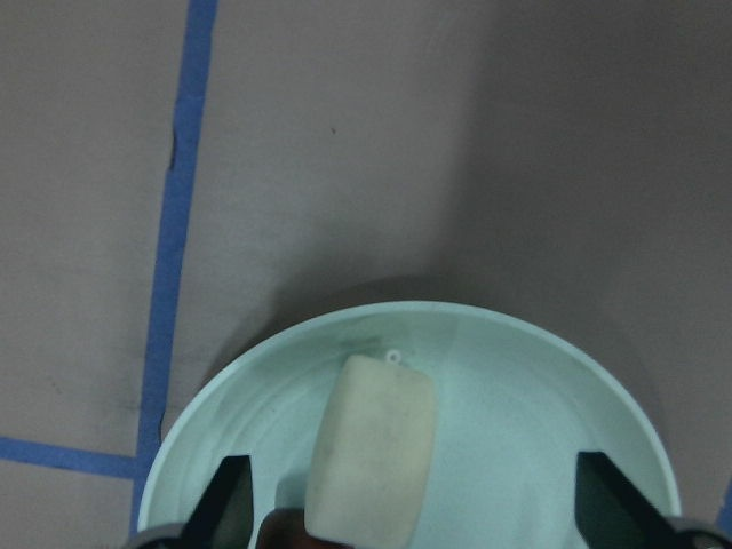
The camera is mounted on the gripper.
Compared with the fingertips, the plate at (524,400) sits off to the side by 4.8 centimeters right.
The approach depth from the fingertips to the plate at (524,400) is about 4.6 centimeters.
